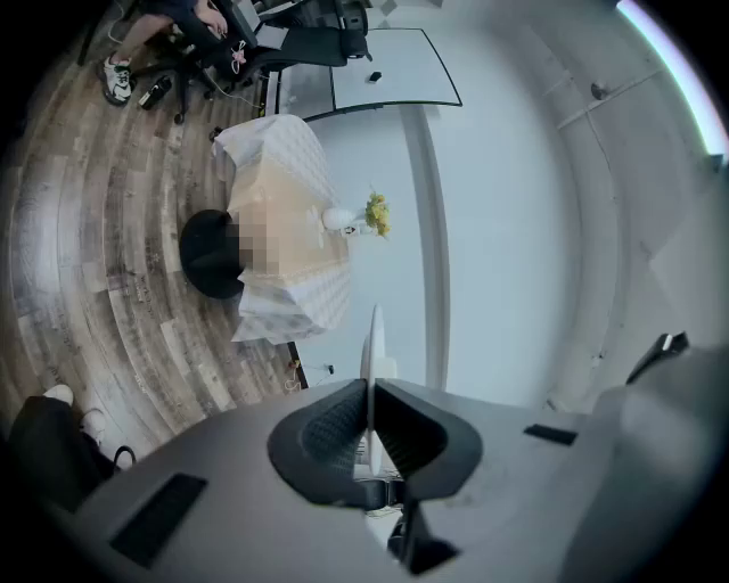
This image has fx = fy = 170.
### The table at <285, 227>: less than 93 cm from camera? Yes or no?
yes

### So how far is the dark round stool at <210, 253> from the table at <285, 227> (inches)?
The dark round stool at <210, 253> and the table at <285, 227> sit about 21.1 in from each other.

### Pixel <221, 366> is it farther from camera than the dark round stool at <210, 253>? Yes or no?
yes

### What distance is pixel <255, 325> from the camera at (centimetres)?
Seen from the camera, pixel <255, 325> lies at a depth of 54.3 cm.

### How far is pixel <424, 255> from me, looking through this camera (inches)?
Pixel <424, 255> is at a depth of 47.9 in.

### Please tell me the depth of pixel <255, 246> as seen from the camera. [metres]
From the viewpoint of this photo, pixel <255, 246> is 0.341 m away.

